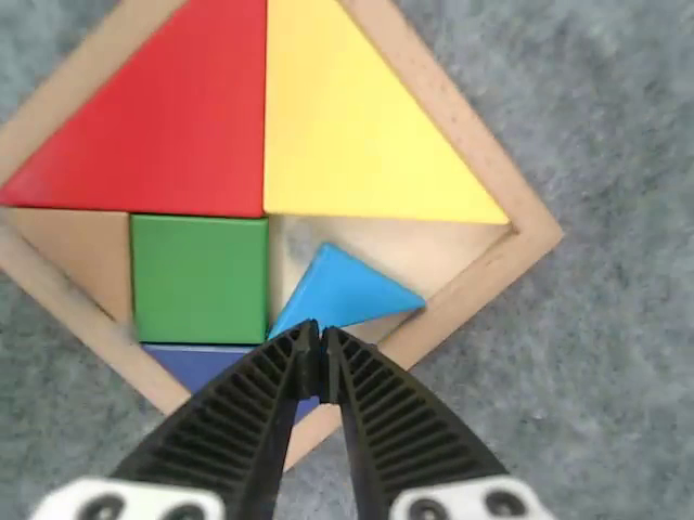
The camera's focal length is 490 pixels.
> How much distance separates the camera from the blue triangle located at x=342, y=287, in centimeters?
Approximately 14.3 cm.
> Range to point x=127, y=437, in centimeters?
The depth is 15.2 cm.
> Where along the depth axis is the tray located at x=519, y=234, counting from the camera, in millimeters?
It's 142 mm away.
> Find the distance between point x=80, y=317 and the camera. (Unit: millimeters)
The depth is 137 mm.
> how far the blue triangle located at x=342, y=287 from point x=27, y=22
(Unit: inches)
Somewhere around 4.3 in.
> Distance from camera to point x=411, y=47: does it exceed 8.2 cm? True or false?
true
